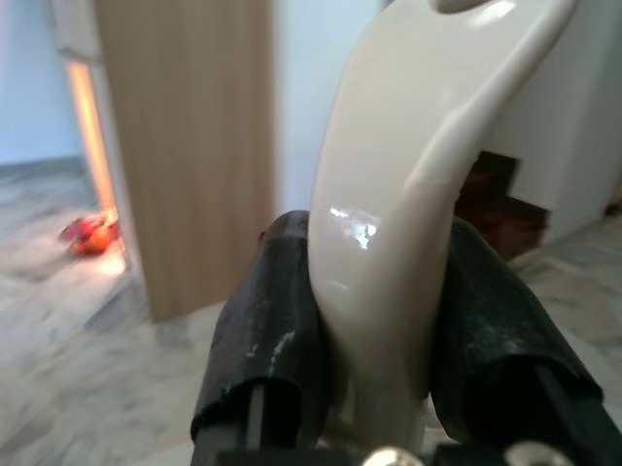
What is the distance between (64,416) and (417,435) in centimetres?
116.7

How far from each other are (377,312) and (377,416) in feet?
0.07

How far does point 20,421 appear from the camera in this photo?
0.94 m

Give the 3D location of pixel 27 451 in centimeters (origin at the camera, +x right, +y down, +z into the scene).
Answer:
(-64.7, 51.0, 88.9)

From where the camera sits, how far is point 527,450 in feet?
0.23

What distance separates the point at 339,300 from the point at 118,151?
108.9 centimetres

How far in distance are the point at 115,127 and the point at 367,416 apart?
107.4 centimetres

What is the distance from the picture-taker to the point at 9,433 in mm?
922

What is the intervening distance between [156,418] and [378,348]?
1080mm

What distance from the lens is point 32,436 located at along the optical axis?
0.92 meters

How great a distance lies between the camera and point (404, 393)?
2.56 inches

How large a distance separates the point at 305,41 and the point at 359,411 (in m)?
0.99

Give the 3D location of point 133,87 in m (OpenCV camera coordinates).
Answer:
(-0.441, -0.340, 0.959)

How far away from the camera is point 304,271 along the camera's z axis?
0.07m

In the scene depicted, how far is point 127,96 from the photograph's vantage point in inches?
37.82

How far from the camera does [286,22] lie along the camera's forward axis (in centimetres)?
97.8

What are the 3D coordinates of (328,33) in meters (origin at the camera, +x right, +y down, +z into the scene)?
(0.032, -0.430, 0.873)

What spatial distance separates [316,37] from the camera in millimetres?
904
